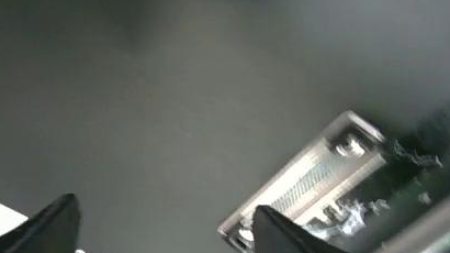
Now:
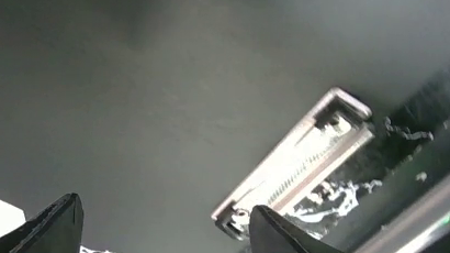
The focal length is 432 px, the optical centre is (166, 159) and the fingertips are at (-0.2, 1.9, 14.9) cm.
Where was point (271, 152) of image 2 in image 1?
[281, 171]
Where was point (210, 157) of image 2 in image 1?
[220, 172]
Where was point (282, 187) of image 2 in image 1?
[290, 204]
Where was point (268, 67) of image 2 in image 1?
[277, 80]
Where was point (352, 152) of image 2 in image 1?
[361, 174]
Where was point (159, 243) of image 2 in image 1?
[163, 252]
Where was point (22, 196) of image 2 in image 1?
[29, 203]
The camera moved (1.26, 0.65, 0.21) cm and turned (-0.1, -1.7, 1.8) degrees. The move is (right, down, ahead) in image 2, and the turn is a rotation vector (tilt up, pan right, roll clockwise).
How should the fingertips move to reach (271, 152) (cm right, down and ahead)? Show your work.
Match in image 1: (281, 171)
Lens distortion: small
Corrected for the turn = (281, 171) rotated by (0.1, 1.7, -1.8) degrees = (295, 166)
Shift in x = 295 - 271 = 24 px
Pixels from centre = 295 - 166 = 129 px
Depth = (focal length × move right - pixels from centre × move ahead) / shift = (432 × 1.26 - 129 × 0.21) / 24 = (544.32 - 27.09) / 24 = 517.23 / 24 = 21.6 cm
Right of the camera = (x - centre x) × depth / focal length = (271 - 166) × 21.6 / 432 = 5.2 cm
Down from the camera = (y - centre y) × depth / focal length = (152 - 159) × 21.6 / 432 = -0.4 cm
From the fingertips = (right, down, depth) - fingertips = (5.2, -0.4, 21.6) - (-0.2, 1.9, 14.9) = (5.4, -2.3, 6.7) cm
Would the fingertips close on that exact spot? no
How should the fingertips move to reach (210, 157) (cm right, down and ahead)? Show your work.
Match in image 1: (220, 172)
Lens distortion: small
Corrected for the turn = (220, 172) rotated by (0.1, 1.7, -1.8) degrees = (233, 169)
Shift in x = 233 - 210 = 23 px
Pixels from centre = 233 - 166 = 67 px
Depth = (focal length × move right - pixels from centre × move ahead) / shift = (432 × 1.26 - 67 × 0.21) / 23 = (544.32 - 14.07) / 23 = 530.25 / 23 = 23.1 cm
Right of the camera = (x - centre x) × depth / focal length = (210 - 166) × 23.1 / 432 = 2.4 cm
Down from the camera = (y - centre y) × depth / focal length = (157 - 159) × 23.1 / 432 = -0.1 cm
From the fingertips = (right, down, depth) - fingertips = (2.4, -0.1, 23.1) - (-0.2, 1.9, 14.9) = (2.6, -2.0, 8.2) cm
Would the fingertips close on that exact spot? no
